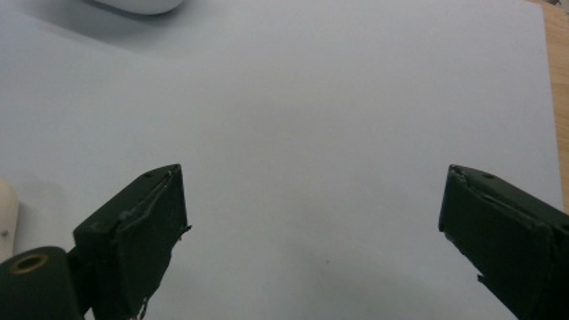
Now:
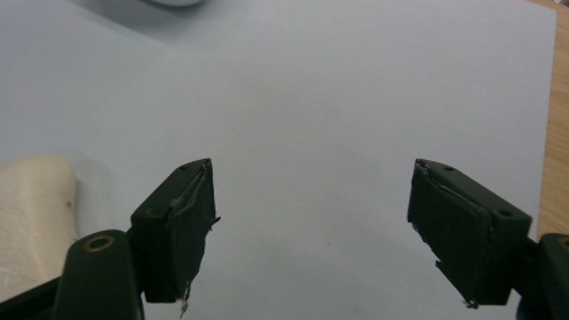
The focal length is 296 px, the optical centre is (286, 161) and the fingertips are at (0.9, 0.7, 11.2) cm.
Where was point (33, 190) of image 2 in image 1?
out of view
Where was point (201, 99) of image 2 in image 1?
[174, 108]
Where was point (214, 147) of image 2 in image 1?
[189, 158]
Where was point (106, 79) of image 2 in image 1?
[66, 92]
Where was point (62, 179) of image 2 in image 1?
[0, 204]
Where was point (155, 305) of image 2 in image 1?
out of view
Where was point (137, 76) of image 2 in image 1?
[102, 88]
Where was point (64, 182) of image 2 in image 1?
[3, 206]
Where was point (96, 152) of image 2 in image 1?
[49, 172]
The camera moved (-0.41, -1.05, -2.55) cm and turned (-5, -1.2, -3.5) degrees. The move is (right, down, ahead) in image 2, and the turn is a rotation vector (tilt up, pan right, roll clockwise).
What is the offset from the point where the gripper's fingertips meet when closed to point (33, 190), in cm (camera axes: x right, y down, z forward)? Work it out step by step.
In image 1: out of view, so can't triangulate
Depth by eye ~ 15.6 cm
Right of the camera ~ -13.5 cm
Down from the camera ~ 1.6 cm
Offset = (right, down, depth) - fingertips = (-13.5, 1.6, 15.6) - (0.9, 0.7, 11.2) = (-14.4, 0.9, 4.4) cm
Between the fingers? no
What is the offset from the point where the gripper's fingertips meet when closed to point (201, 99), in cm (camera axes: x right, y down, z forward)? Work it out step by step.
In image 1: (174, 108)
Lens distortion: small
Without the rotation = (174, 108) rotated by (5, 1.2, 3.5) degrees = (183, 75)
Shift in y = 75 - 99 = -24 px
Pixels from centre = 75 - 161 = -86 px
Depth = (focal length * move down - pixels from centre * move ahead) / shift = (296 * (-1.05) - (-86) * (-2.55)) / (-24) = (-310.8 - 219.3) / (-24) = -530.1 / (-24) = 22.1 cm
Right of the camera = (x - centre x) * depth / focal length = (201 - 286) * 22.1 / 296 = -6.3 cm
Down from the camera = (y - centre y) * depth / focal length = (99 - 161) * 22.1 / 296 = -4.6 cm
Offset = (right, down, depth) - fingertips = (-6.3, -4.6, 22.1) - (0.9, 0.7, 11.2) = (-7.2, -5.3, 10.9) cm
Between the fingers? no
